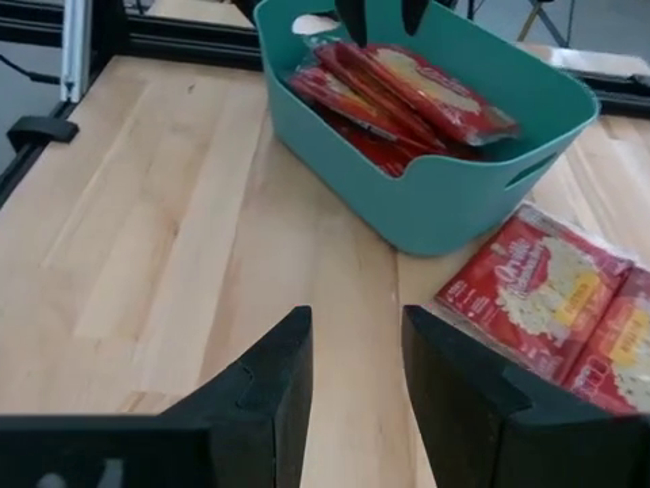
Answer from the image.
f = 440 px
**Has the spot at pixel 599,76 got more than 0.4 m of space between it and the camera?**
yes

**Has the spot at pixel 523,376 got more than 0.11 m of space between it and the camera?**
no

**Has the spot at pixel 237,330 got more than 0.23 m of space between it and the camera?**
yes

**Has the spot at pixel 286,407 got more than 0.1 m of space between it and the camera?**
no

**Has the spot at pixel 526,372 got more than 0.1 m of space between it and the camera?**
no

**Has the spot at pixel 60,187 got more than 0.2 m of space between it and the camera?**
yes

